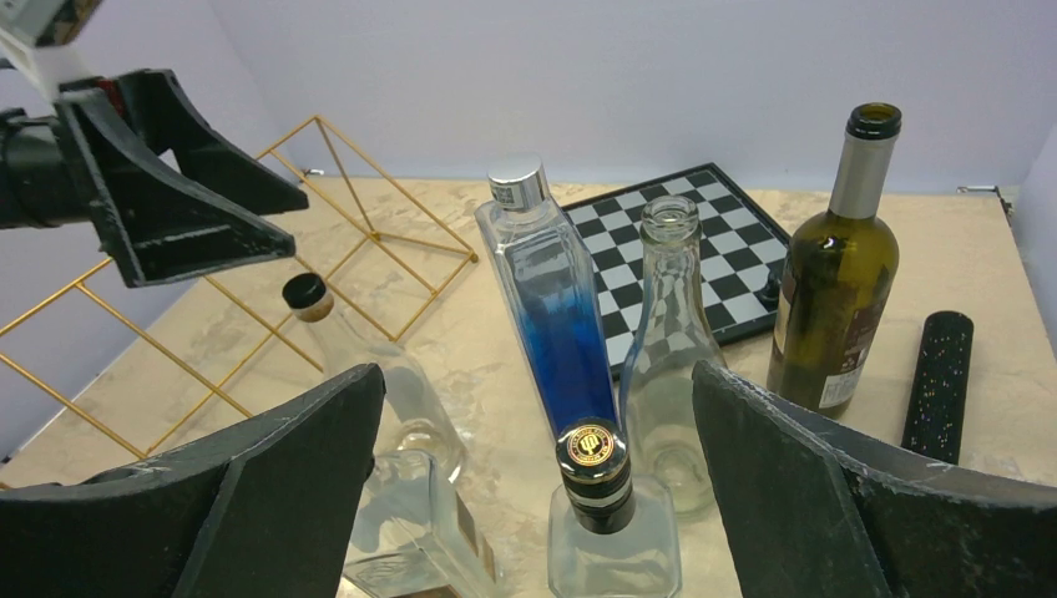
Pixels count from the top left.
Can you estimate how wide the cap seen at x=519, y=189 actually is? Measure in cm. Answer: 3 centimeters
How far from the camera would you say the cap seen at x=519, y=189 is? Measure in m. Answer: 0.31 meters
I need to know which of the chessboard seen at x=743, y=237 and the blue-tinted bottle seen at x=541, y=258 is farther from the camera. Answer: the chessboard
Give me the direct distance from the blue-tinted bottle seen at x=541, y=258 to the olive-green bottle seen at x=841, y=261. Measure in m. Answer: 0.21 meters
